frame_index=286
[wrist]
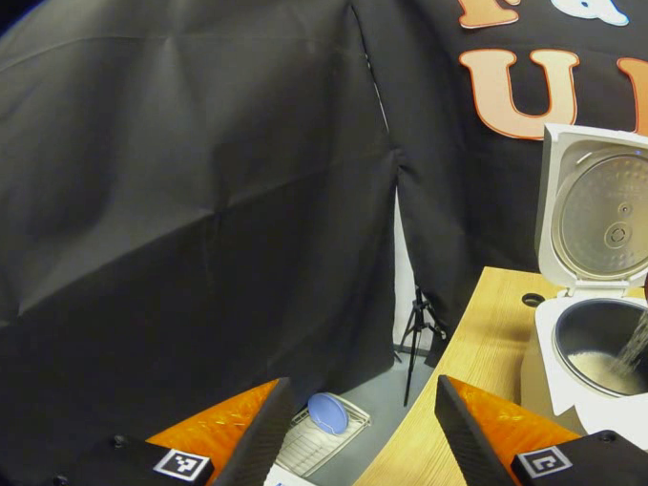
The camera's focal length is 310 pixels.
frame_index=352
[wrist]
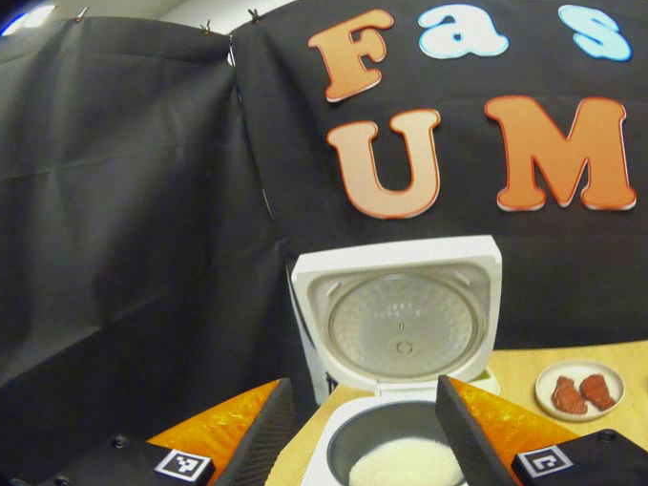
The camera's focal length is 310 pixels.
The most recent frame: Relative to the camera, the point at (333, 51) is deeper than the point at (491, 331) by 43.5 centimetres.
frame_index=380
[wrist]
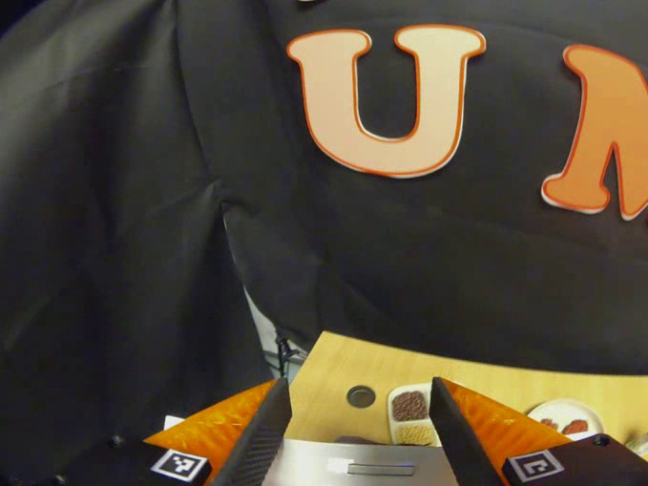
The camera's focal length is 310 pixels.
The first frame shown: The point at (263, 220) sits 55.5 centimetres from the camera.
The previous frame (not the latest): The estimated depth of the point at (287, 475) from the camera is 39.3 centimetres.
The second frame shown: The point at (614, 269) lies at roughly 47.1 centimetres from the camera.
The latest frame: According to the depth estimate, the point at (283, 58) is 48.9 centimetres from the camera.
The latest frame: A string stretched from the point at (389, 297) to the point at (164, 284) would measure 53.2 centimetres.
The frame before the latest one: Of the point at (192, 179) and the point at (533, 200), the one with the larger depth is the point at (192, 179).
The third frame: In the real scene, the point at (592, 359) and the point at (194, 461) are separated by 75.0 centimetres, point to point.
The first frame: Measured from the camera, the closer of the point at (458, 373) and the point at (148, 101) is the point at (148, 101).
